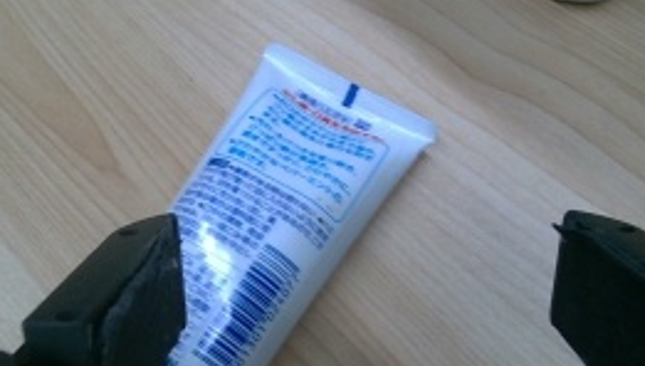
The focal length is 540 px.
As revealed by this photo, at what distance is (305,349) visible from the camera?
5.90 inches

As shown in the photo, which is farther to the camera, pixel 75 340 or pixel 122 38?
pixel 122 38

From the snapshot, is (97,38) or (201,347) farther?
(97,38)

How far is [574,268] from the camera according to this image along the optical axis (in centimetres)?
9.0

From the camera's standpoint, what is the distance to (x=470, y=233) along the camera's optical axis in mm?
164

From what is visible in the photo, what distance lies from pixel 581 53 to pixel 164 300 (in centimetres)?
16.9

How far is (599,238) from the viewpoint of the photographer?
0.276ft

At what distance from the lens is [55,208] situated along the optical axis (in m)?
0.166

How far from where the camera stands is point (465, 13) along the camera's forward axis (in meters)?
0.195

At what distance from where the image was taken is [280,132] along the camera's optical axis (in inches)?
6.15

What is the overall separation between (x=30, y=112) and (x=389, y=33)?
0.125m

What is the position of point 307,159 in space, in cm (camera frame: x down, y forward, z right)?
(-0.6, 15.2, -0.4)

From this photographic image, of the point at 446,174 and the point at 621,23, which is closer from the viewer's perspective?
the point at 446,174

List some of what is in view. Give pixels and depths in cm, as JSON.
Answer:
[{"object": "tube", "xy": [278, 206], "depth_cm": 14.1}]

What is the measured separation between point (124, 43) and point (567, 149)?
154mm

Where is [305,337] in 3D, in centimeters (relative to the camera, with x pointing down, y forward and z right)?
(4.4, 15.1, -0.5)

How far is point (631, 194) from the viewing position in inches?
6.65

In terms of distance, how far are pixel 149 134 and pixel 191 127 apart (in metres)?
0.014
